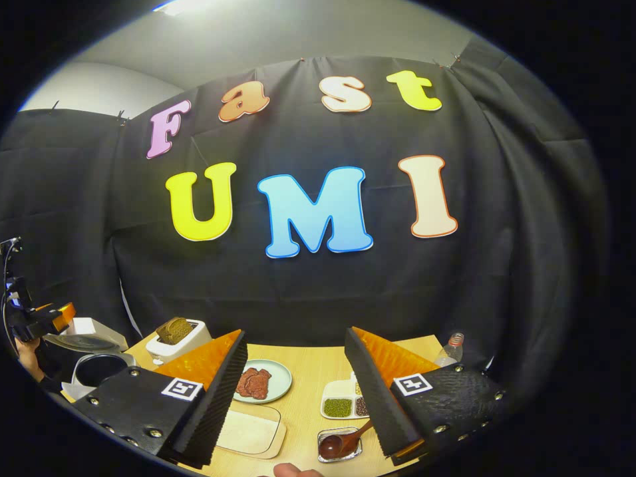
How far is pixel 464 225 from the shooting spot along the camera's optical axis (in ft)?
2.125

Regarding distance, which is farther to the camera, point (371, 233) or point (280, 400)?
point (371, 233)

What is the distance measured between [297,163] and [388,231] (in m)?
0.401

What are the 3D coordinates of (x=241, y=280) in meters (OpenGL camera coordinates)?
(-0.274, -0.174, -0.733)

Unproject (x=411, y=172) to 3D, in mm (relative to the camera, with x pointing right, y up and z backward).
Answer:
(326, 253, -657)

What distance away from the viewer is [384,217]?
2.235 feet

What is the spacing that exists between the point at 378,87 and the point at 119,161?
1.353 metres

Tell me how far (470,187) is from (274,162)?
73.6 cm

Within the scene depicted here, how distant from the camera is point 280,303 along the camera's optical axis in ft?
2.393

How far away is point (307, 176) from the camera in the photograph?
70.2 centimetres

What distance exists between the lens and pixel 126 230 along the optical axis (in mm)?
726

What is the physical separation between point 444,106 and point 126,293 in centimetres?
188.3

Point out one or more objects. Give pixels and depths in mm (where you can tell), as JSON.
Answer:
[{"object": "pale cutting board", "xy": [251, 432]}, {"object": "plastic bottle", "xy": [450, 348], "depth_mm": 317}, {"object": "plate", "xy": [281, 381], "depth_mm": 475}, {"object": "small metal tray", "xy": [323, 435]}]

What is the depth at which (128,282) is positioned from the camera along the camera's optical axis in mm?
753

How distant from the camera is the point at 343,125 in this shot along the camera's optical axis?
68.5 cm

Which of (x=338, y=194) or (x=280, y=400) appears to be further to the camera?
(x=338, y=194)

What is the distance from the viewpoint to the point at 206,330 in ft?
1.882
